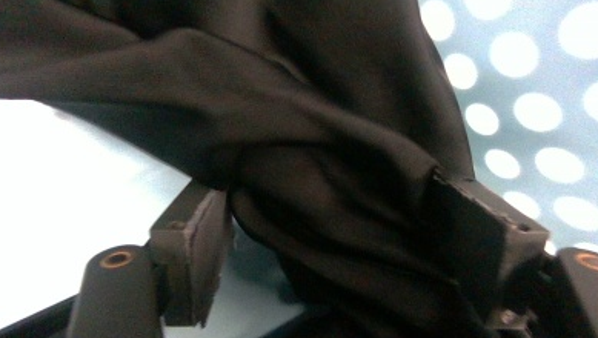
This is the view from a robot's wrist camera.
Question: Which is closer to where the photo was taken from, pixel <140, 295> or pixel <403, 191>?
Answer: pixel <140, 295>

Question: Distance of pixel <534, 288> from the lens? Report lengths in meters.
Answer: 0.071

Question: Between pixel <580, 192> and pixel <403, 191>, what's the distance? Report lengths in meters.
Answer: 0.131

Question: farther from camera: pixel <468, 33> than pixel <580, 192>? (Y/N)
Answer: N

